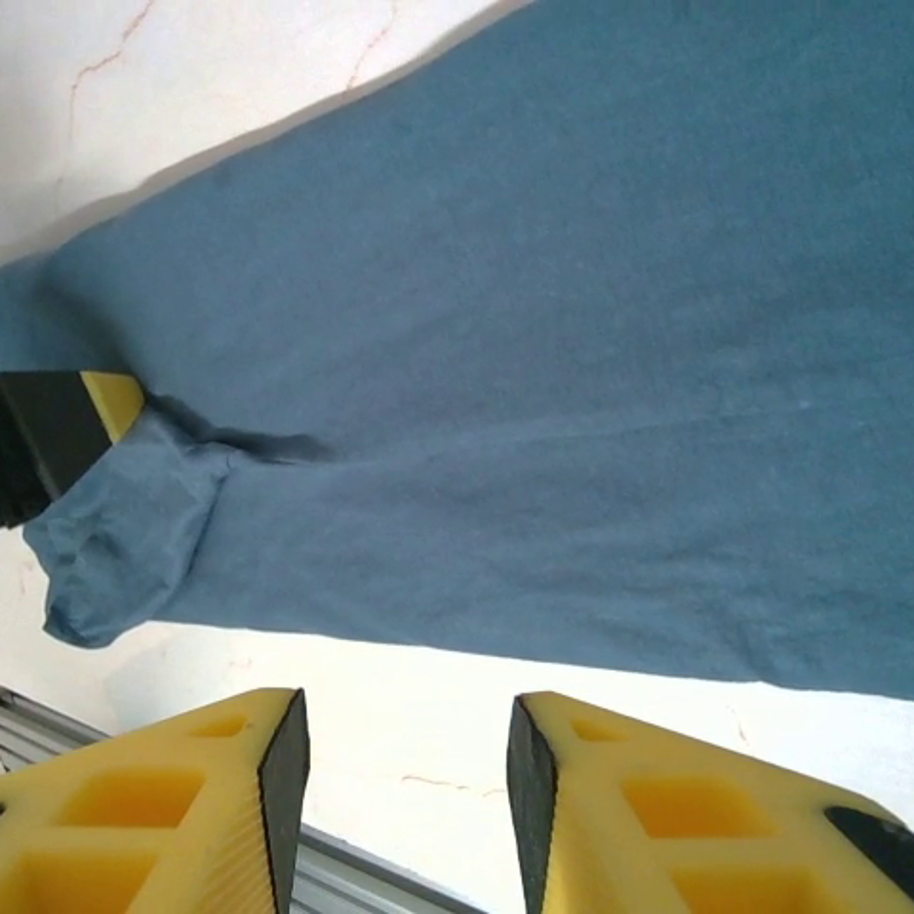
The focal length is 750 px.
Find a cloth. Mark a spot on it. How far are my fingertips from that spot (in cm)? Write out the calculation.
Where the fingertips would meet: at (408, 724), depth ≈ 9.4 cm
Cloth: at (589, 347), depth ≈ 23.0 cm
Forward = object depth - fingertip depth = 23.0 - 9.4 = 13.6 cm
Right of the fingertips ≈ 5.8 cm
Down from the fingertips ≈ -6.7 cm
Total distance = sqrt(forward^2 + right^2 + down^2) = sqrt(13.6^2 + 5.8^2 + (-6.7)^2) = 16.2 cm
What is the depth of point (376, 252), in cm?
26.6
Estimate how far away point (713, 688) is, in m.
0.248
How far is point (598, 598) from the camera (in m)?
0.260
